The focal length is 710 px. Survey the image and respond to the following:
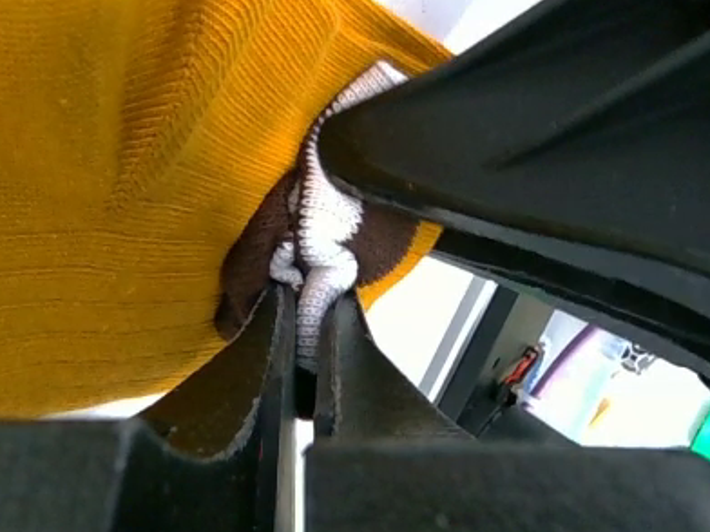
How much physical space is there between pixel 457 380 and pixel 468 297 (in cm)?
4.5

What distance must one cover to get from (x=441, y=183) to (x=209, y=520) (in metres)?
0.085

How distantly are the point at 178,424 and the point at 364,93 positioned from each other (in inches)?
3.41

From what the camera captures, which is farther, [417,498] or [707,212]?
[707,212]

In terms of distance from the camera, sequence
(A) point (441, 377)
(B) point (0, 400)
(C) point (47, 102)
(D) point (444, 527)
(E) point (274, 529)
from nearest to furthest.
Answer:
1. (D) point (444, 527)
2. (E) point (274, 529)
3. (C) point (47, 102)
4. (B) point (0, 400)
5. (A) point (441, 377)

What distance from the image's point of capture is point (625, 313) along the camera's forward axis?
13.3cm

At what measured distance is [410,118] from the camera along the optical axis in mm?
133

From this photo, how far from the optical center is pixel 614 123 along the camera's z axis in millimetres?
120

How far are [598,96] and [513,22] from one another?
0.022 metres

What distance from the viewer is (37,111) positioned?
3.60 inches

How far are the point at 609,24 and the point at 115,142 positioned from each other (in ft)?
0.295

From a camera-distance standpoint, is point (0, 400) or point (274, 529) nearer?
point (274, 529)

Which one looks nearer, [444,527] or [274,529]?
[444,527]

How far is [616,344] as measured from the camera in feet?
2.316

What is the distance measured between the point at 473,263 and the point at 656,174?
0.040 metres

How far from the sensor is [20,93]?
8.8cm

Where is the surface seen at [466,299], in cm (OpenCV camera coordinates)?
(4.3, 1.3, 27.8)

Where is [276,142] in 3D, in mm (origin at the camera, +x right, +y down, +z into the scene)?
(-15, -23, 131)

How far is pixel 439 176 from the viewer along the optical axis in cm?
12.7

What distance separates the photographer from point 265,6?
0.106 m

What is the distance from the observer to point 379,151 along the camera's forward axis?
0.132 m

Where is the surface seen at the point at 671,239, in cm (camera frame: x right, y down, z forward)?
(4.9, -0.4, 11.1)

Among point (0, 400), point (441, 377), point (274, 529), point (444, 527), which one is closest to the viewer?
point (444, 527)
